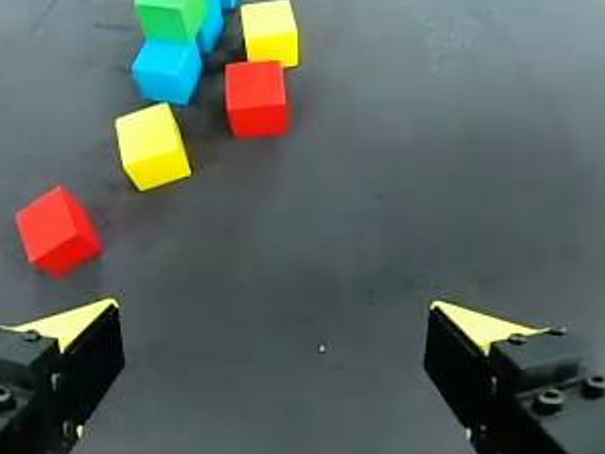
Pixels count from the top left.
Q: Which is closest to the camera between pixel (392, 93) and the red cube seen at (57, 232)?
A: red cube seen at (57, 232)
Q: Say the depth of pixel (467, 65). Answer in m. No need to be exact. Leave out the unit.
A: 0.25
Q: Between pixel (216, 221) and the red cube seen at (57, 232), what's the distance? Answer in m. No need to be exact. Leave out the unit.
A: 0.08
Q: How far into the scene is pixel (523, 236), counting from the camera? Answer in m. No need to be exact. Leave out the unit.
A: 0.21
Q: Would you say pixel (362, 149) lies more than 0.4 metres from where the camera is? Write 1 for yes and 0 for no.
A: 0
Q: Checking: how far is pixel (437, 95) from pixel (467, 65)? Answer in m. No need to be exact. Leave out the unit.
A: 0.04
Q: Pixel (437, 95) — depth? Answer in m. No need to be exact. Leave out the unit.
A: 0.24
